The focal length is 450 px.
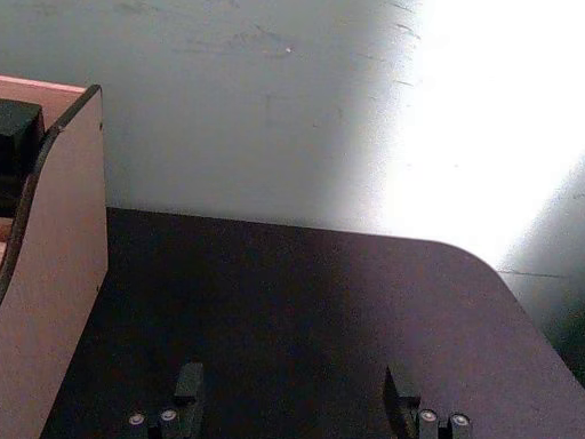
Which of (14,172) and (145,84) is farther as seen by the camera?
(145,84)

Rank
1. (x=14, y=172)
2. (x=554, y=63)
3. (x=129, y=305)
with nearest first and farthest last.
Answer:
1. (x=14, y=172)
2. (x=129, y=305)
3. (x=554, y=63)

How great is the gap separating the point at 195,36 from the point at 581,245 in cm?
45.4

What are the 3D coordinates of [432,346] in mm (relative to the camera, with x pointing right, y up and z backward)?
(103, -95, -334)

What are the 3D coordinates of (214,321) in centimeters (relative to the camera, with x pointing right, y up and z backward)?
(-5.5, -7.2, -31.0)

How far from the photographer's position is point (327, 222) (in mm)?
449

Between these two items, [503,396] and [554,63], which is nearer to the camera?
[503,396]

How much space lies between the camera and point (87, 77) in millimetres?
351

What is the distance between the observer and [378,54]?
368 mm

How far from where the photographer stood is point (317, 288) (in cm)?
36.2

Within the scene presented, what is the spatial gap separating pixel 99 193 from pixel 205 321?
11.1 cm

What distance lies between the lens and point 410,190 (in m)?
0.440

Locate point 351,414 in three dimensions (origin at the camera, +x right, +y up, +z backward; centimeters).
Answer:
(3.6, -11.9, -27.1)

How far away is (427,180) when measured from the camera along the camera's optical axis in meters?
0.436

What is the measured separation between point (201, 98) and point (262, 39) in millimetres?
68

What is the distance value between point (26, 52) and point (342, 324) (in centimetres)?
31.5

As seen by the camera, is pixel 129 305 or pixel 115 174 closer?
pixel 129 305

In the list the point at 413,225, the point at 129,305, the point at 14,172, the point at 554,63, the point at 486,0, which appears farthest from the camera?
the point at 413,225

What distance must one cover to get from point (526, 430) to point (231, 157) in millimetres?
302

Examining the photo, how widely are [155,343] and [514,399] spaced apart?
0.245 metres

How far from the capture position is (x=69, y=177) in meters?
0.224

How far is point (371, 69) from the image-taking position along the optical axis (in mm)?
374

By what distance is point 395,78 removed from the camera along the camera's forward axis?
0.380 metres
